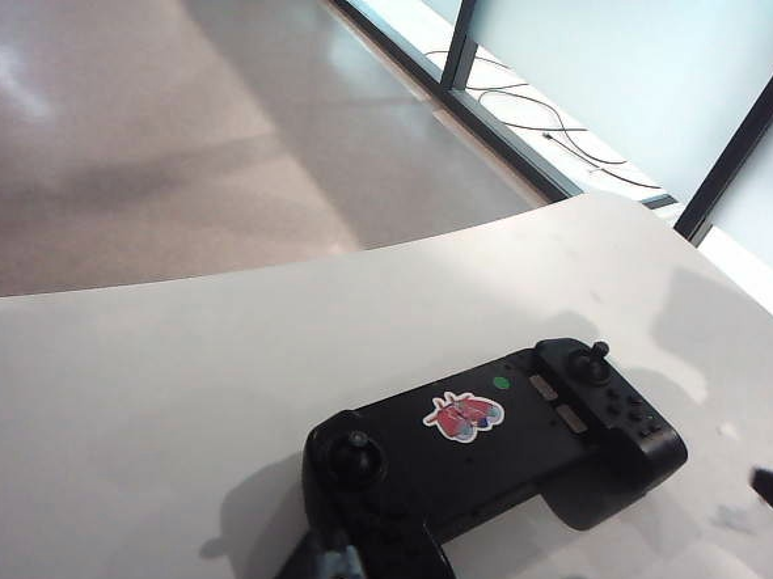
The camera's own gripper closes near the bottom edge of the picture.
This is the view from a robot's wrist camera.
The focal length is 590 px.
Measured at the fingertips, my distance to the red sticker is 26.4 centimeters.
